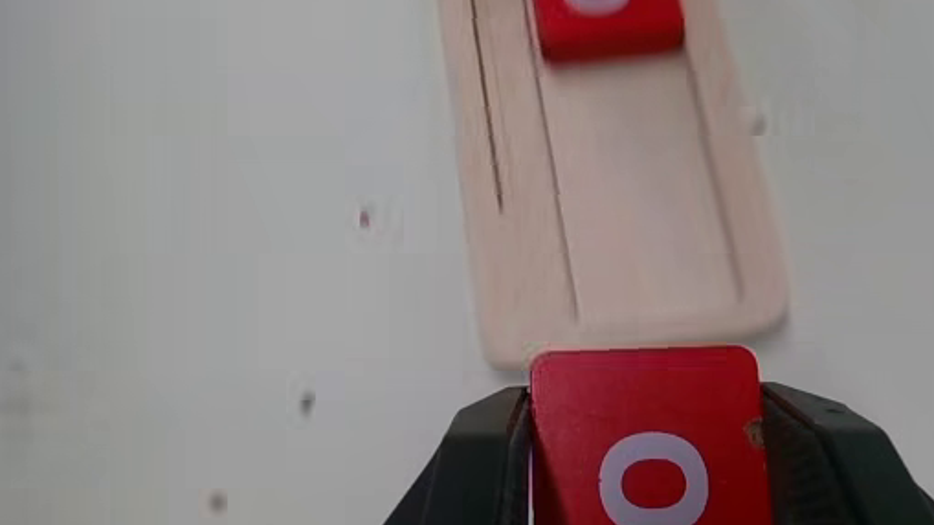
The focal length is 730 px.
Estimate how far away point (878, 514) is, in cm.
6.7
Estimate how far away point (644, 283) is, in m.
0.14
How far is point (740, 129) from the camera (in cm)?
14.6
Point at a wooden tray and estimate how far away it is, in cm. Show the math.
Location: (622, 223)
Endpoints: (457, 136), (741, 100)
Size in the image = √((741 - 457)² + (136 - 100)²) = 286 px
Actual size ≈ 5.8 cm
Distance = focal length × actual size / size in the image = 730 × 5.8 / 286 = 14.8 cm
